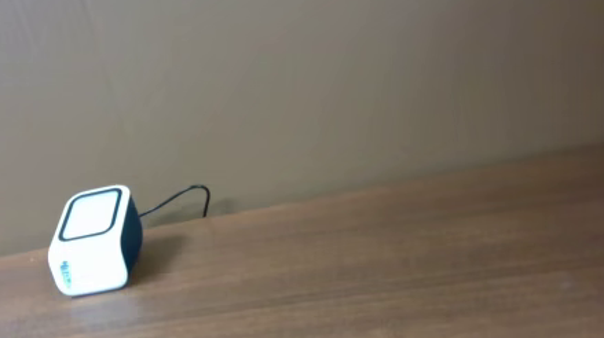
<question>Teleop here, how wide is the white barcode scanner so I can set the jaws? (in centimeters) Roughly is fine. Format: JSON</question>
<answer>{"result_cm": 11}</answer>
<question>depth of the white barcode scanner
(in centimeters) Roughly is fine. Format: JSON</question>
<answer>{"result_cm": 51}</answer>
